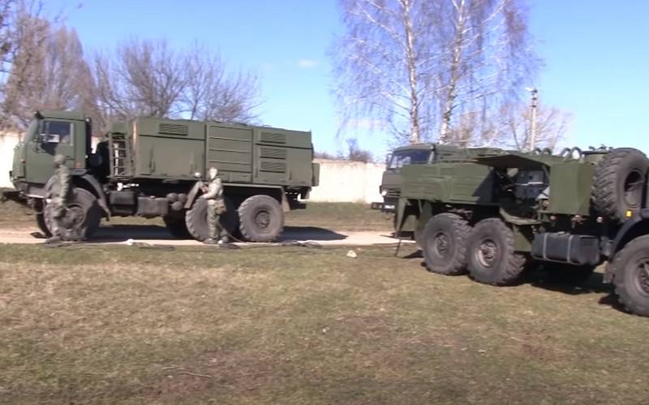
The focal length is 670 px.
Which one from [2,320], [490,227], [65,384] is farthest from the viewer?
[490,227]

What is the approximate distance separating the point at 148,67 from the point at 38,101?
27.6 ft

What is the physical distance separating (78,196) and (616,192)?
10339mm

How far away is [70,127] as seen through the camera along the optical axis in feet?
48.3

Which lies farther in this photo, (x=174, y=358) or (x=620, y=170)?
(x=620, y=170)

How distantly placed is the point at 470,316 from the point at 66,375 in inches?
196

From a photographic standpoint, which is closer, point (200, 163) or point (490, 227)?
point (490, 227)

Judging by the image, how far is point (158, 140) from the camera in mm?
15141

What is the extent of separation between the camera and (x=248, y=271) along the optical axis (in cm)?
1038

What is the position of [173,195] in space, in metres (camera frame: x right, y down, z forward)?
(-3.49, -0.17, 15.42)

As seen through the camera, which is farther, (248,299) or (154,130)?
(154,130)

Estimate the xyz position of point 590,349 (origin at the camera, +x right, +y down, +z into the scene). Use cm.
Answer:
(304, 167, 762)

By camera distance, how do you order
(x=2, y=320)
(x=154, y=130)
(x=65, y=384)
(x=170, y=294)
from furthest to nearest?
(x=154, y=130) > (x=170, y=294) > (x=2, y=320) > (x=65, y=384)

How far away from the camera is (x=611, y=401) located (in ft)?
20.3

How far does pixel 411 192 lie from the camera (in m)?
12.7

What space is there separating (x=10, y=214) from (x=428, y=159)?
41.7ft

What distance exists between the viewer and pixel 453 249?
37.2 ft

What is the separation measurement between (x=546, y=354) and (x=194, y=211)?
9615 mm

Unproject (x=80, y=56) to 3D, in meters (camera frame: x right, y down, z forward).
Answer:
(-15.68, -9.39, 43.00)

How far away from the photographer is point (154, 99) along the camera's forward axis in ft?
115

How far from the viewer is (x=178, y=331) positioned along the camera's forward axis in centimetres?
786

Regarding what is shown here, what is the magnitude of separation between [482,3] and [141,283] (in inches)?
877

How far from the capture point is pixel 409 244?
1580 cm
